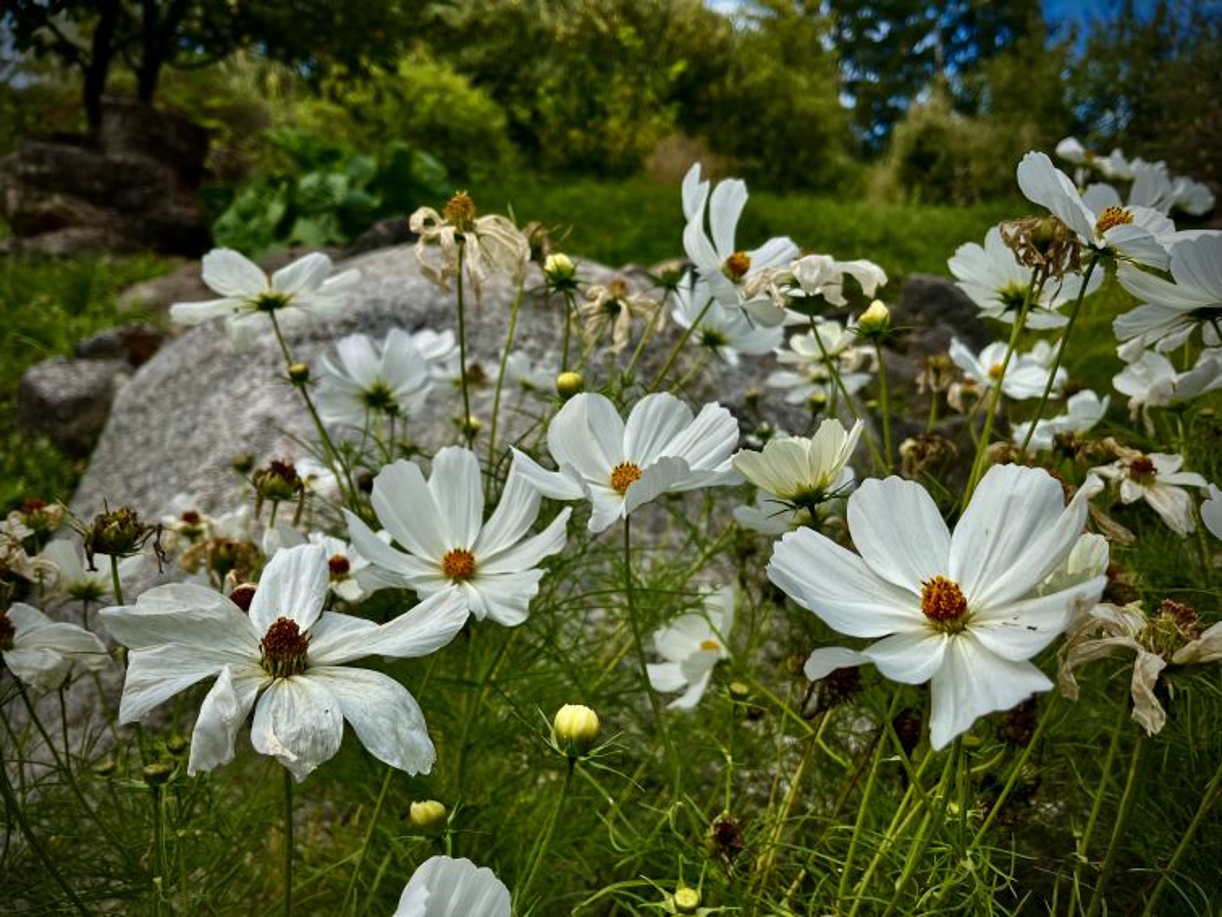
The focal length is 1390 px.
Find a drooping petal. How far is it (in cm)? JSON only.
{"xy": [380, 715], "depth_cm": 33.2}
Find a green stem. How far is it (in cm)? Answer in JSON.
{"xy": [998, 392], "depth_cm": 37.9}
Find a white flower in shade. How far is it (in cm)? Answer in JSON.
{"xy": [280, 665], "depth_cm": 34.1}
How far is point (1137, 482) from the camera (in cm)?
47.4
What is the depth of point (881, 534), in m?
0.34
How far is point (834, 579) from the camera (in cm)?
33.6
